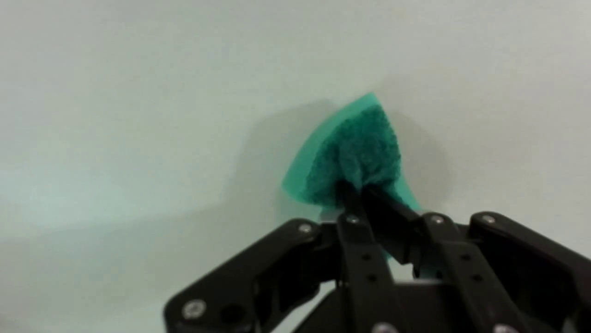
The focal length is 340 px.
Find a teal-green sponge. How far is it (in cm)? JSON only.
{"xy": [359, 147], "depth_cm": 16.5}
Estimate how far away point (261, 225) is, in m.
0.18
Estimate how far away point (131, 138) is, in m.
0.17
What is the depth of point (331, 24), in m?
0.16
